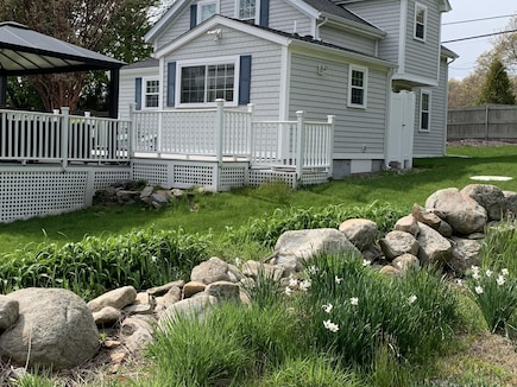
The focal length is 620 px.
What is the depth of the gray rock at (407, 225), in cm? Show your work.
Endpoints: (393, 226), (418, 226)
Actual size ≈ 24.1 cm
Apparent size = 418 − 393 = 25 px
Distance from the camera = focal length × actual size / apparent size = 620 × 24.1 / 25 = 597.7 cm
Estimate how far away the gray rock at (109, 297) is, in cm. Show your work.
Endpoints: (89, 309), (137, 292)
Actual size ≈ 35.0 cm
Apparent size = √((137 − 89)² + (309 − 292)²) = 51 px
Distance from the camera = focal length × actual size / apparent size = 620 × 35.0 / 51 = 425.5 cm
